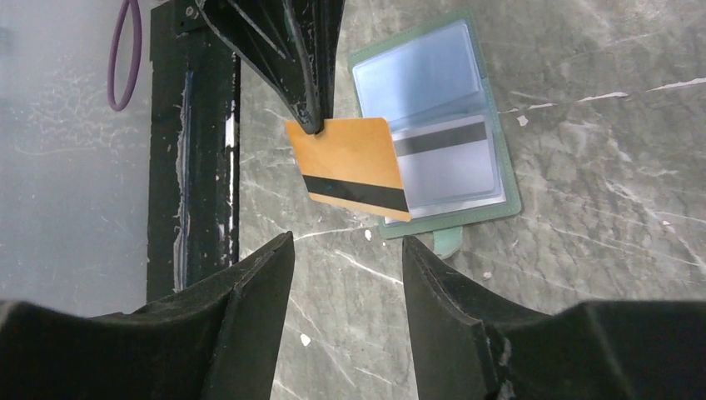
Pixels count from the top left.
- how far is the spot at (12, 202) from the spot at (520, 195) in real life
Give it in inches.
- Straight line: 26.3 in.
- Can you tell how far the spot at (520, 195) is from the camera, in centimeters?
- 25.0 cm or so.
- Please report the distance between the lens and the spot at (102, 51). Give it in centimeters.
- It's about 46.1 cm away.
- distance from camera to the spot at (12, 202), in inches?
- The spot at (12, 202) sits about 20.4 in away.
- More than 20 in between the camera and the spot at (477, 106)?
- no
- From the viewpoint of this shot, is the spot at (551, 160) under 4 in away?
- no
